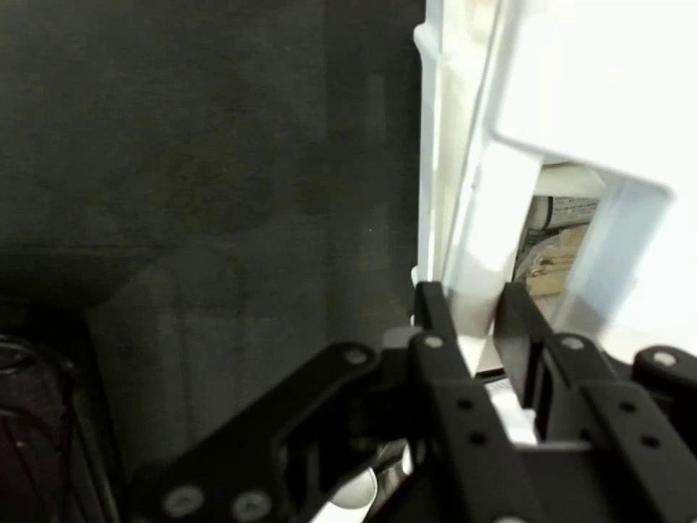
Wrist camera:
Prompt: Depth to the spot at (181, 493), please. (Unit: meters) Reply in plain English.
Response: The camera sees the spot at (181, 493) at a depth of 0.082m.

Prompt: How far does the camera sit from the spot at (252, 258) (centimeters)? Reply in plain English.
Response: The range from the camera to the spot at (252, 258) is 27.4cm.

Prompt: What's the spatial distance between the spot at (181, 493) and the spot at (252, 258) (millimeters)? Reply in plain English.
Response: The spot at (181, 493) and the spot at (252, 258) are 197mm apart.

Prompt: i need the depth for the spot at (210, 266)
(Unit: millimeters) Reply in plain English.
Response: The distance from the camera to the spot at (210, 266) is 274mm.

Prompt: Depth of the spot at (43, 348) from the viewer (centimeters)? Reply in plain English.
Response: The z-distance from the camera to the spot at (43, 348) is 22.7cm.

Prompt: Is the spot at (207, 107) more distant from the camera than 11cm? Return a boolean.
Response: True

